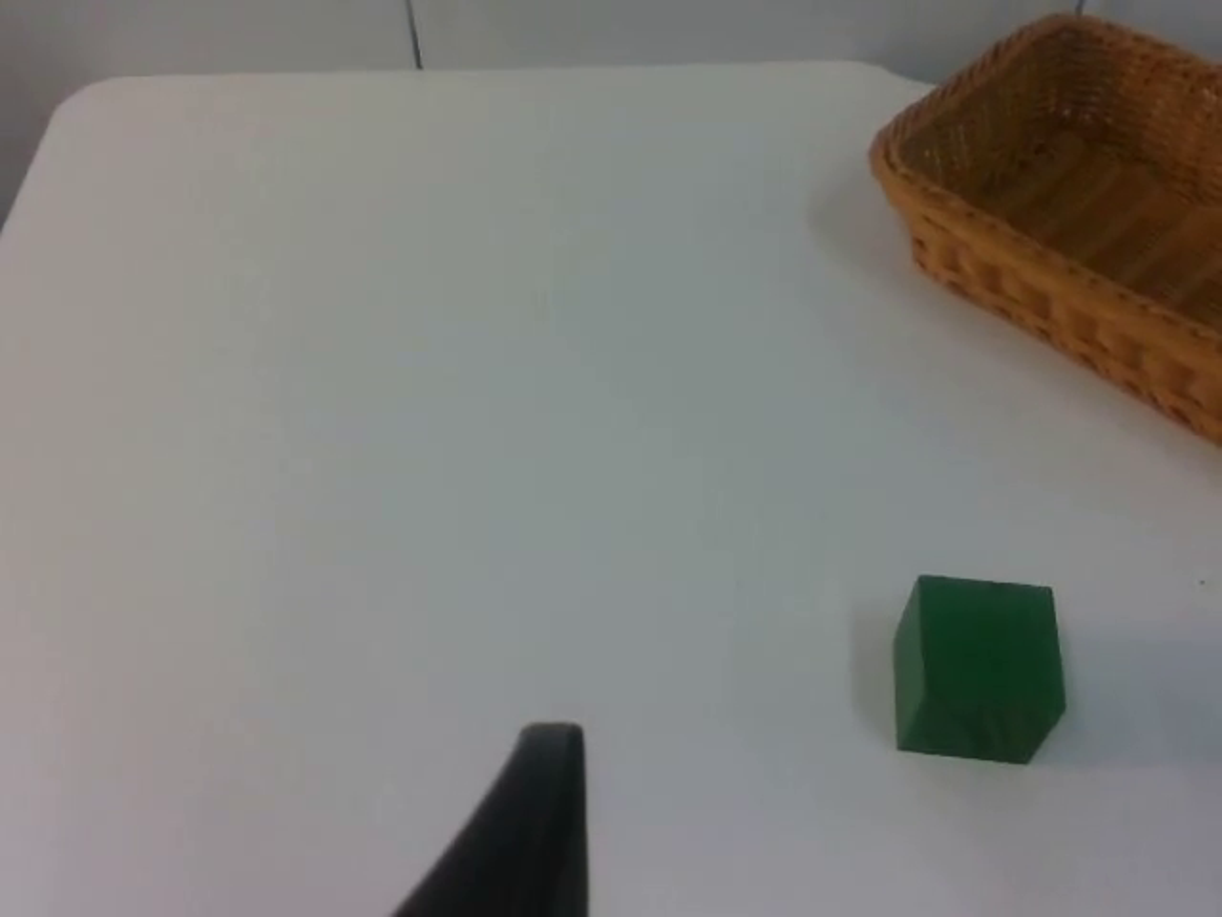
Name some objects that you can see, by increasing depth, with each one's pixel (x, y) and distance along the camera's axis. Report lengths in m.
1. green block: [978, 663]; 0.413 m
2. brown wicker basket: [1066, 184]; 0.633 m

